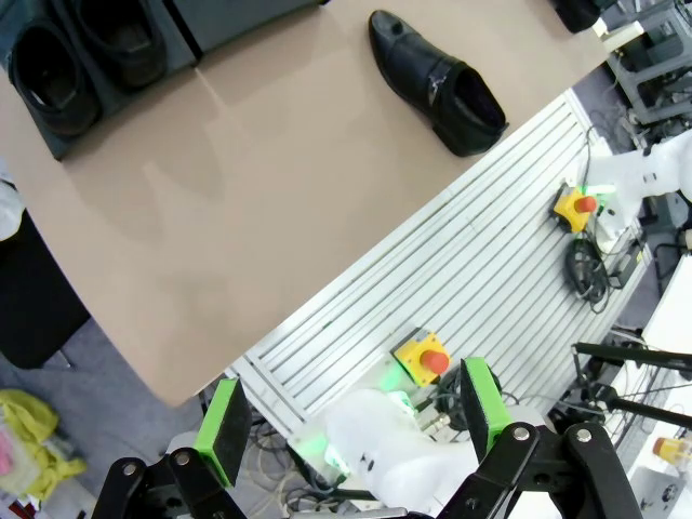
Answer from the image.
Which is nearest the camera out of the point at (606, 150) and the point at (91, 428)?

the point at (606, 150)

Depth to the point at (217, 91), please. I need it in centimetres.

47.6 cm

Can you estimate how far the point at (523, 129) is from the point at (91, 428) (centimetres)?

170.0 cm

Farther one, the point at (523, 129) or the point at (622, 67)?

the point at (622, 67)

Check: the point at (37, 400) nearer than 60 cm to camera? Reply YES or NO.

NO

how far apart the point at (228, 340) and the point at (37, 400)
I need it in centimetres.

123.4 cm

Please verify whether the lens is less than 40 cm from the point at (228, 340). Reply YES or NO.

NO

